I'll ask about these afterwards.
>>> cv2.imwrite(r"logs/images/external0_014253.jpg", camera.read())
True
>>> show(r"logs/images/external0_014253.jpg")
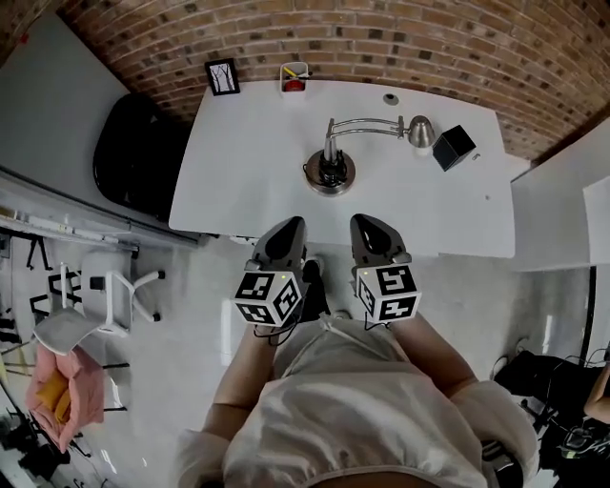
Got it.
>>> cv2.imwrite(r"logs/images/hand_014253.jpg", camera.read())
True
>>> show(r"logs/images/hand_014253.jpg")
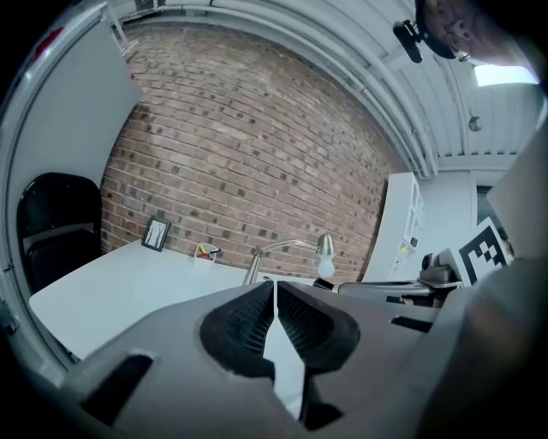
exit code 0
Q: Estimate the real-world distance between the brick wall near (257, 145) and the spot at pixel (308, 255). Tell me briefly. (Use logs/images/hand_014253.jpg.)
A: About 770 mm, straight-line.
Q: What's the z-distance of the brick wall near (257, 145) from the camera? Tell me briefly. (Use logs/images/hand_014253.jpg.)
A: Roughly 659 mm from the viewpoint.
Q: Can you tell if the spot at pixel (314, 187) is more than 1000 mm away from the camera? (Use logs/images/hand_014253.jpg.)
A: No
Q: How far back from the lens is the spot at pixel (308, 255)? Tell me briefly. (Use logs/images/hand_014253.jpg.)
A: 859 mm, roughly.
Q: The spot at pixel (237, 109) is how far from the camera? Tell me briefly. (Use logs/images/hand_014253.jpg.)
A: I'd say 592 mm.
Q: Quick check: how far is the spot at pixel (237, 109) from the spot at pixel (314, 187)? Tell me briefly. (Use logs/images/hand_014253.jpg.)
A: 669 mm
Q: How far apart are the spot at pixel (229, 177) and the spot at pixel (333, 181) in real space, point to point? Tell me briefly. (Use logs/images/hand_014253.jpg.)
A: About 700 mm.
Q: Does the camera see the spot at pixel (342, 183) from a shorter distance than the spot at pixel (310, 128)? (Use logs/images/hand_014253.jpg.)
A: No
